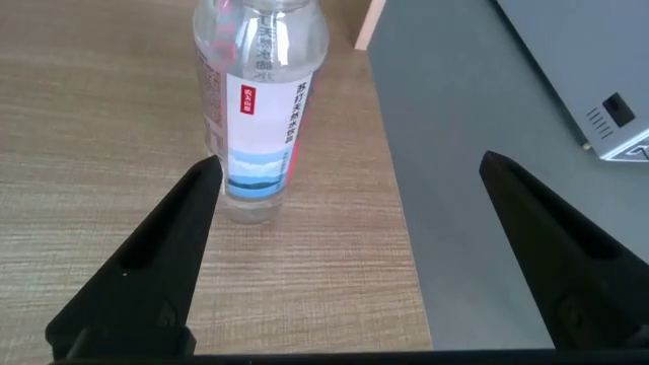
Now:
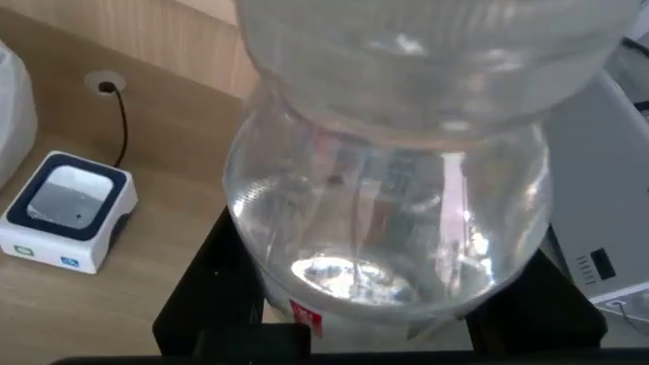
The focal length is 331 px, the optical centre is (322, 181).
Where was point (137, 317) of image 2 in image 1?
out of view
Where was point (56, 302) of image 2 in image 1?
out of view
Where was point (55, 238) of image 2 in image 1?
out of view
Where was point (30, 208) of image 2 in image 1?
out of view
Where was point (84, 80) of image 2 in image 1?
out of view
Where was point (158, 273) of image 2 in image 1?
out of view
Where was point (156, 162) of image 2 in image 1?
out of view
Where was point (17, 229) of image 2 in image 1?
out of view
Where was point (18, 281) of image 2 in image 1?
out of view
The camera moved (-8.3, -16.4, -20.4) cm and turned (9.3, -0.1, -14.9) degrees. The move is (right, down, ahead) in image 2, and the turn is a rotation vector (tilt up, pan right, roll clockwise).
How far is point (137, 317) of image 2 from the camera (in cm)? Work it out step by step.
Same point in image 1: out of view, so can't triangulate
Depth by eye ≈ 36.6 cm
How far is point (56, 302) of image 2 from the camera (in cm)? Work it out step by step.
Same point in image 1: out of view, so can't triangulate
Depth by eye ≈ 34.7 cm
